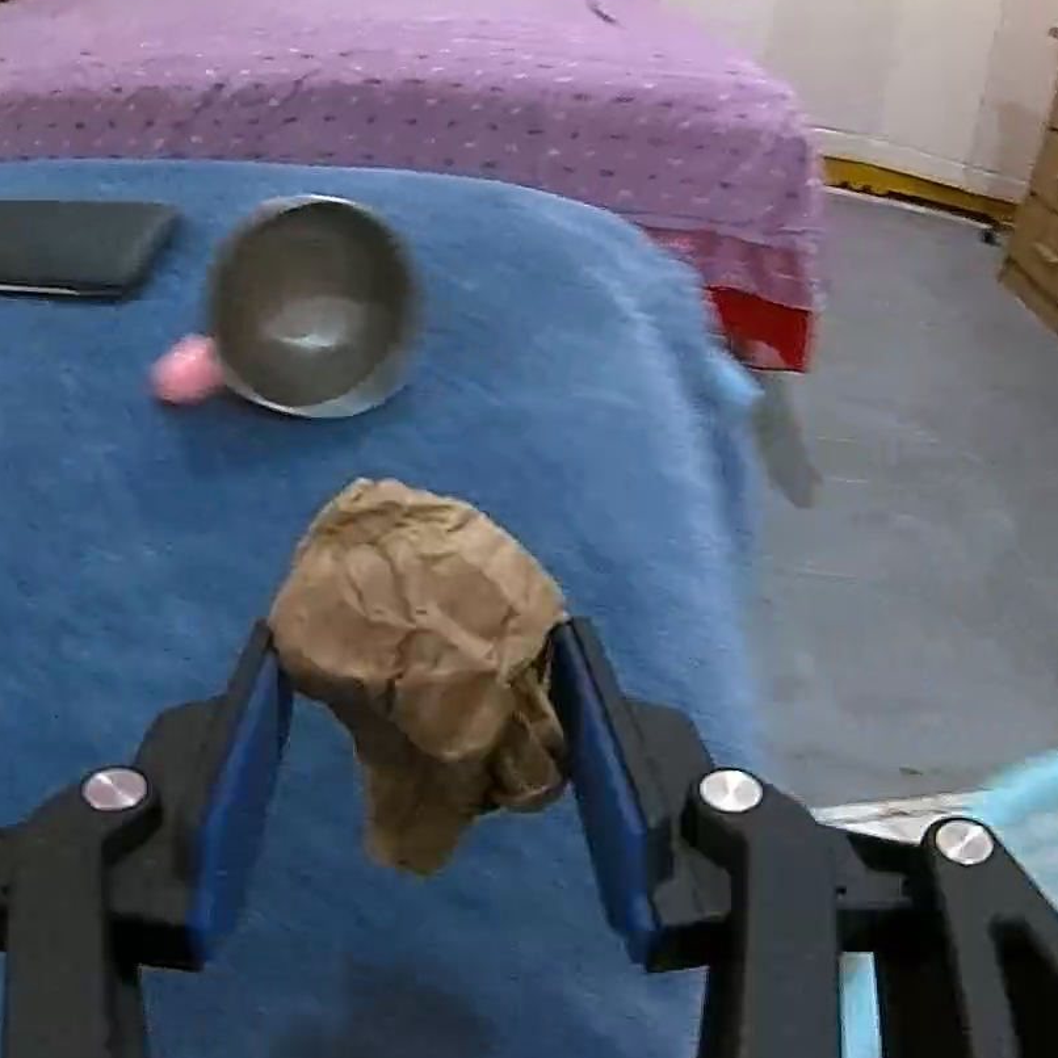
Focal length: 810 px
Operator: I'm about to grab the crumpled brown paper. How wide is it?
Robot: Around 0.035 metres.
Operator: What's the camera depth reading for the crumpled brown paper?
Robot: Around 0.100 metres.
